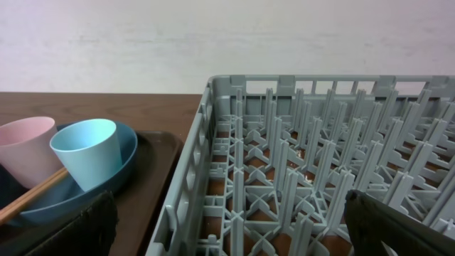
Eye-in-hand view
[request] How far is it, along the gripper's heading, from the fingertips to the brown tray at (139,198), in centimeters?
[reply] Approximately 17.7 cm
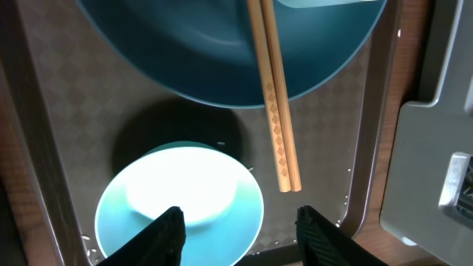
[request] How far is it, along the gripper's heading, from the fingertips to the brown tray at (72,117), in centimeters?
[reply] Approximately 9.3 cm
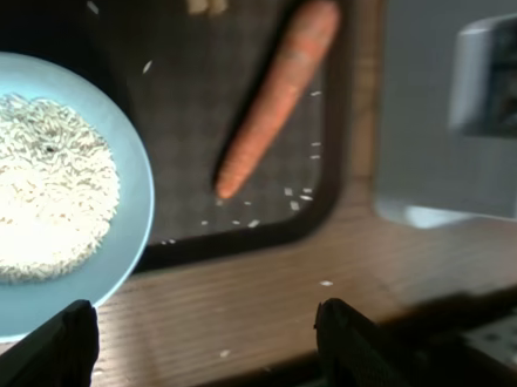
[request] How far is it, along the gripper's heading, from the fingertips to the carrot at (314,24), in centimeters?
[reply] Approximately 15.9 cm
